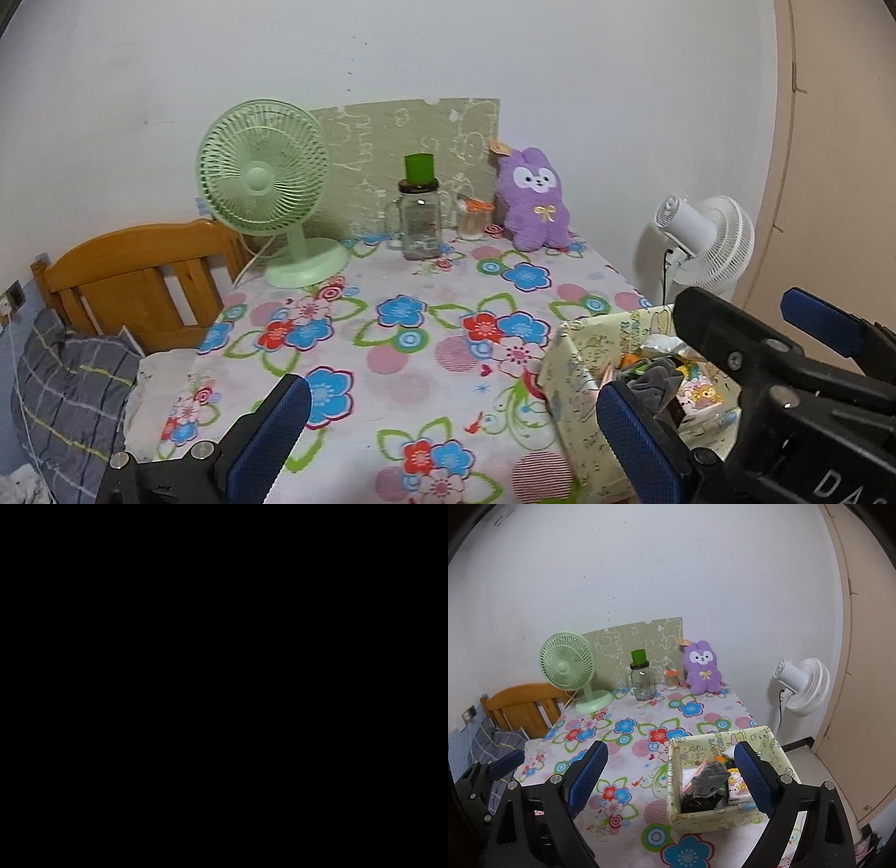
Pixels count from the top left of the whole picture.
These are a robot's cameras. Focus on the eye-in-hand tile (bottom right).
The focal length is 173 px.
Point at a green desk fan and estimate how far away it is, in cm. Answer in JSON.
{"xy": [566, 669], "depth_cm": 48.3}
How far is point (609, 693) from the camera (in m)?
0.703
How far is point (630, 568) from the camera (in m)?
0.536
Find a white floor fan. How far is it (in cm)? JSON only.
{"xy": [803, 686], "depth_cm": 59.4}
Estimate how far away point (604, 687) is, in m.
0.771
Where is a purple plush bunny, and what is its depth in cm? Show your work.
Location: (701, 667)
Edge pixels: (685, 671), (717, 665)
Span in the image = sqrt((717 - 685)^2 + (671 - 665)^2) = 33 px
Physical span: about 12.5 cm
Distance = focal length * physical span / span in the image = 173 * 12.5 / 33 = 65.5 cm
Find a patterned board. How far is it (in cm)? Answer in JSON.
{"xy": [641, 643], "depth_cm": 69.4}
